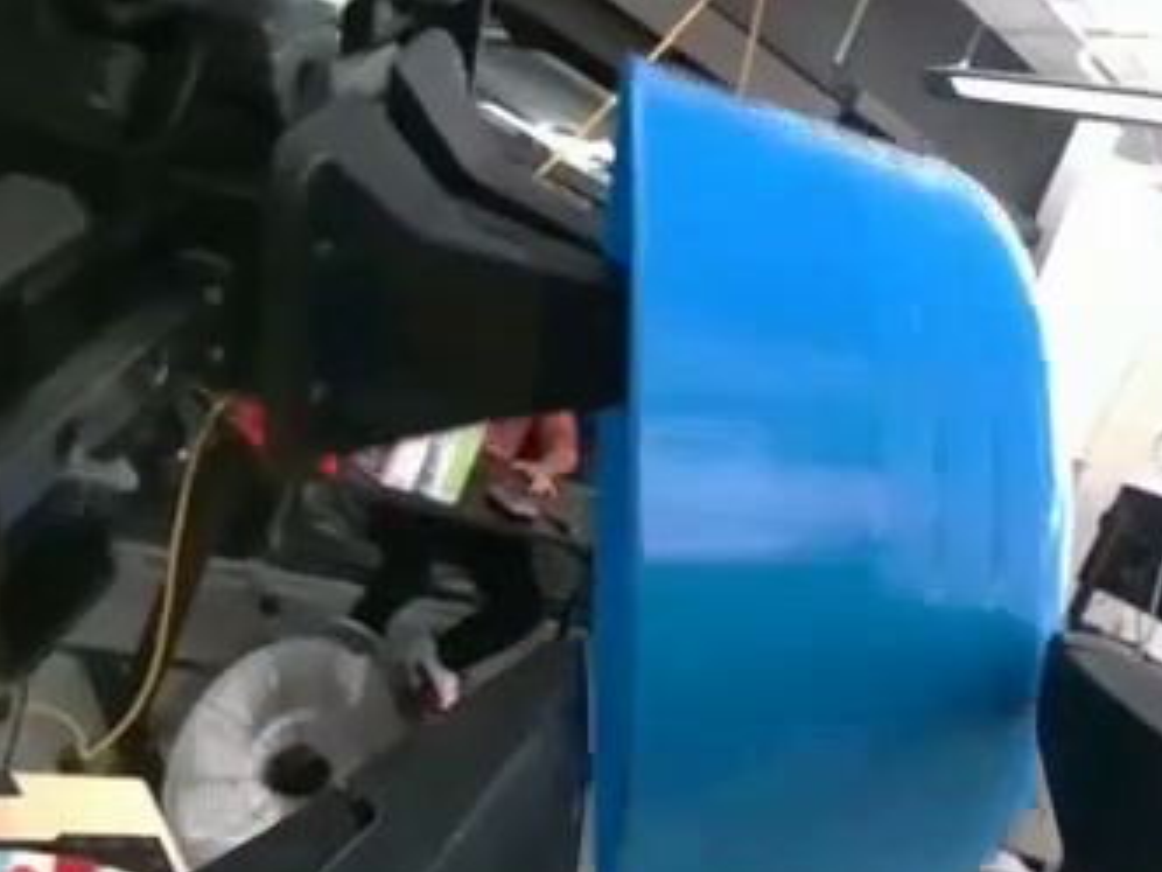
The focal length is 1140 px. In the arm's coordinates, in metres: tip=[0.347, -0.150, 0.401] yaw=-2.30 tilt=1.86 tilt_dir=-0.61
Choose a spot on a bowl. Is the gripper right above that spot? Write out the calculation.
Bowl: pixel (803, 523)
Spot straight below the gripper: (830, 684)
Error right in the picture ≈ -0.010 m
Error up in the picture ≈ -0.009 m (measured in the arm's xy plane; from this camera angle, the point appears above the landing spot)
Picture right, in the arm's axes = (cos(yaw), sin(yaw)) = (cos(-2.30), sin(-2.30)) = (-0.666, -0.746)
Picture up, in the arm's axes = (-sin(yaw), cos(yaw)) = (0.746, -0.666)
Move = error right × picture right + error up × picture up = -0.010 × (-0.666, -0.746) + (-0.009) × (0.746, -0.666) = (0.000, 0.013) m
Goal = tip + move = (0.347, -0.150) + (0.000, 0.013) = (0.347, -0.137) m
Length of the move = √(0.000² + 0.013²) = 0.013 m
Lined up (within 0.02 m)? 0.013 < 0.02, so yes
